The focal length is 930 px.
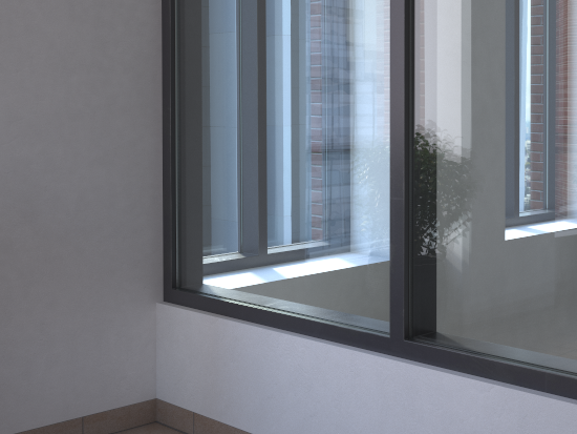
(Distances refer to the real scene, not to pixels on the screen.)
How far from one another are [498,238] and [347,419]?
33.4 inches

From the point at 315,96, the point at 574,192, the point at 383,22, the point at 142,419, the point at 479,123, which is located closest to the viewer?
the point at 574,192

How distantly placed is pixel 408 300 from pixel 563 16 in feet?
3.31

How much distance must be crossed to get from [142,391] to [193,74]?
1.32 m

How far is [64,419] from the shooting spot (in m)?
3.66

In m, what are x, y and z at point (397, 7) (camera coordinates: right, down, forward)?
(0.34, -0.66, 2.90)

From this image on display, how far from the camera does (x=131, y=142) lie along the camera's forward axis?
12.3 ft

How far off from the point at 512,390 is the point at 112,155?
184 centimetres

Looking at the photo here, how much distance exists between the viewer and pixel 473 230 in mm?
2785

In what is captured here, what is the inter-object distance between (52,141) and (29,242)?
15.2 inches

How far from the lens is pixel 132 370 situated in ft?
12.6

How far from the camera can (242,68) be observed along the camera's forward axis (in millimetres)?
3500

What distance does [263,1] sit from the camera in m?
3.39

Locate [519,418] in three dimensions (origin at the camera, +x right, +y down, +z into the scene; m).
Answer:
(0.65, 0.56, 2.65)

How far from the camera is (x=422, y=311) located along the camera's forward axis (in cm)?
295

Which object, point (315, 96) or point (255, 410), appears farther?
point (255, 410)

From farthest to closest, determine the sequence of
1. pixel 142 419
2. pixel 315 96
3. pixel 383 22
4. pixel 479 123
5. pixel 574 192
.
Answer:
pixel 142 419 > pixel 315 96 > pixel 383 22 > pixel 479 123 > pixel 574 192

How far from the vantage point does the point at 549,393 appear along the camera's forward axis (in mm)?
2614

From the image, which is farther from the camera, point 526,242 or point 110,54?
point 110,54

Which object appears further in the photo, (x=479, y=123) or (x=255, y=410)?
(x=255, y=410)

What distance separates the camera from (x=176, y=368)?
383cm

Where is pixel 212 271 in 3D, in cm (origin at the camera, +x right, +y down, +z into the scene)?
(-30, 21, 372)

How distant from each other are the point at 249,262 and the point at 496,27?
1364 millimetres
